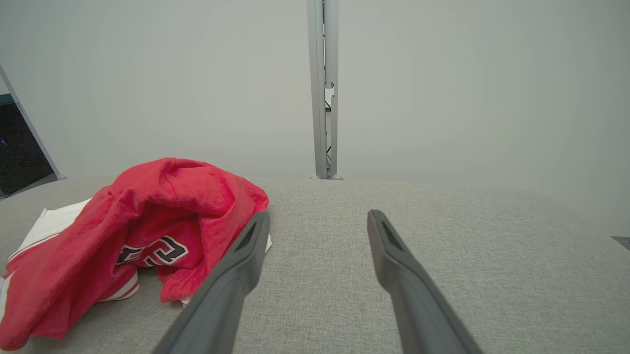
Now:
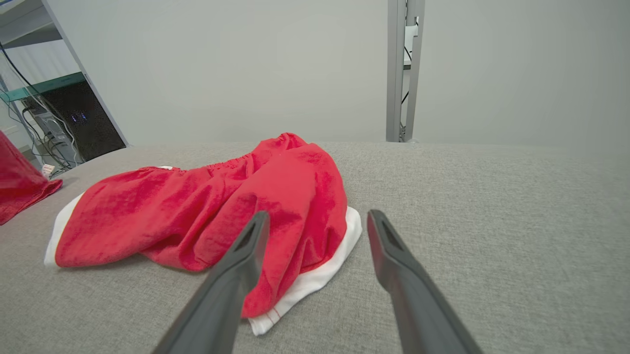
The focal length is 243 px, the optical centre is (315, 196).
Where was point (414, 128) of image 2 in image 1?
[337, 167]
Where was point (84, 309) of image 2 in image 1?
hidden
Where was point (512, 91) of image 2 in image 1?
[405, 139]
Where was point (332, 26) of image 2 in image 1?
[267, 83]
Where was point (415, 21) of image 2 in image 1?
[332, 85]
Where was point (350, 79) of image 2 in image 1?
[283, 124]
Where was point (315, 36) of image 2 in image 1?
[253, 88]
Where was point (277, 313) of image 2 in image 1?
hidden
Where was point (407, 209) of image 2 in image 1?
[305, 228]
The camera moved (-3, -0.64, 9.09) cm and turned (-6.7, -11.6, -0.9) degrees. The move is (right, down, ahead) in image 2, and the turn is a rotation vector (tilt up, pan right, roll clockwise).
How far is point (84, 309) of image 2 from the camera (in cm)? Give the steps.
Match in image 1: hidden, so can't triangulate
Depth ≈ 17.1 cm
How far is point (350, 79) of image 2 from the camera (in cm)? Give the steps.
Match in image 1: (283, 124)
Lens distortion: small
Corrected for the turn = (283, 124) rotated by (6.7, 11.6, 0.9) degrees = (334, 92)
Parallax in x = 334 − 350 = -16 px
Pixels from centre = 334 − 315 = 19 px
Depth = (focal length × move right − pixels from centre × move ahead) ÷ parallax = (243 × (-3) − 19 × 9.09) ÷ (-16) = (-729 − 172.71) ÷ (-16) = -901.71 ÷ (-16) = 56.4 cm
